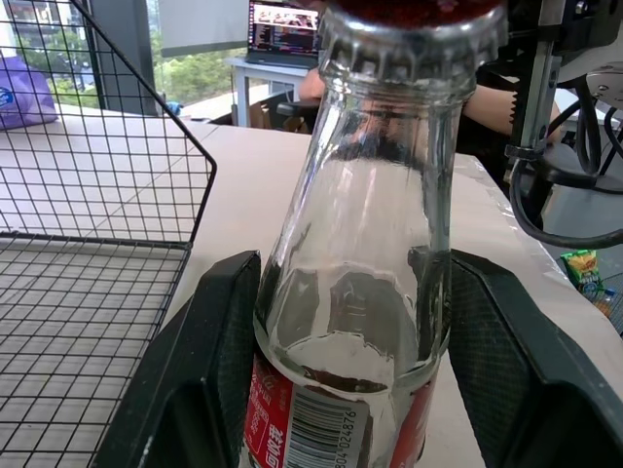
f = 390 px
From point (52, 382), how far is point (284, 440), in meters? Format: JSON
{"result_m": 0.156}
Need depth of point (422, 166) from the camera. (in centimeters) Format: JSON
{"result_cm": 7.8}
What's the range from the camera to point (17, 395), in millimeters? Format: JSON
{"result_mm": 178}
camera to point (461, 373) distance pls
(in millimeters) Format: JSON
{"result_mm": 82}
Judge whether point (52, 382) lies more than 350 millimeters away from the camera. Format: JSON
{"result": false}
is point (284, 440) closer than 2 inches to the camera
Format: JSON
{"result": false}
